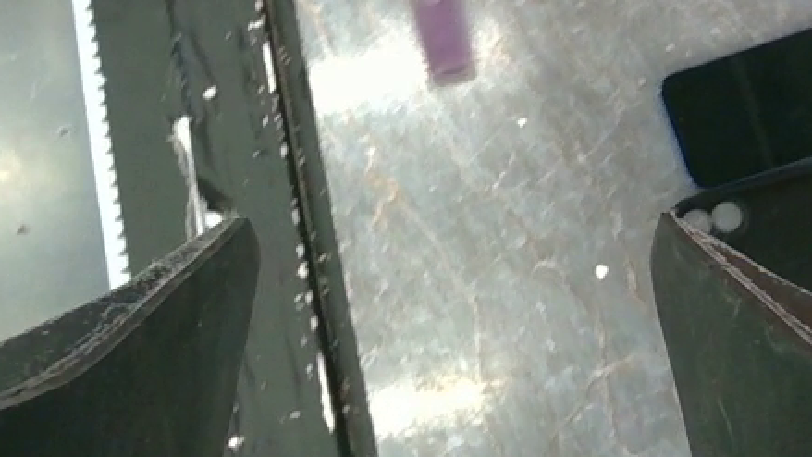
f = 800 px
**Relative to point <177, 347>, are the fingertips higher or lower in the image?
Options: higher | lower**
higher

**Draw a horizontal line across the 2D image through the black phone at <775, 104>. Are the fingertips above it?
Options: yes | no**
no

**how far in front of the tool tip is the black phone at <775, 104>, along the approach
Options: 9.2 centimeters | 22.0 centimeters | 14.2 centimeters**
22.0 centimeters

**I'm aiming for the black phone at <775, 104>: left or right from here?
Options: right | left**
right

